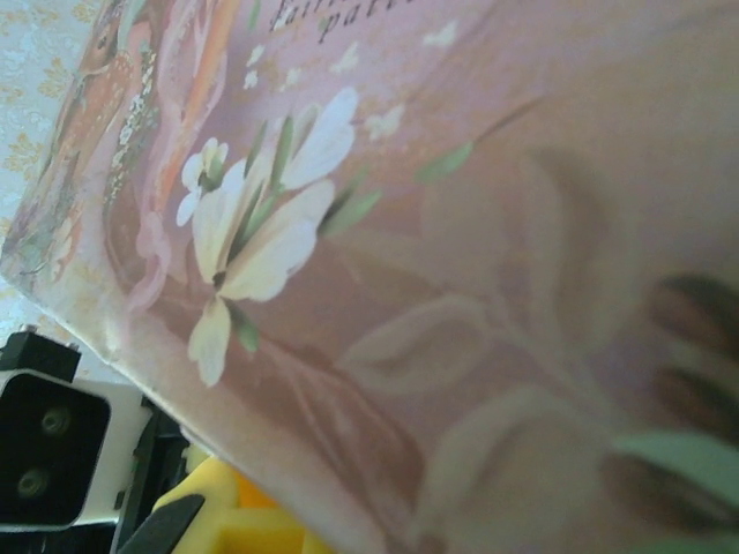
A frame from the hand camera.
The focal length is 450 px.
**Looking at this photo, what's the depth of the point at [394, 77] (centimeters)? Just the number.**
6.5

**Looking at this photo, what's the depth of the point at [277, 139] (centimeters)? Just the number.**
7.7

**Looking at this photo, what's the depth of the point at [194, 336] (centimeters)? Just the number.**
7.3

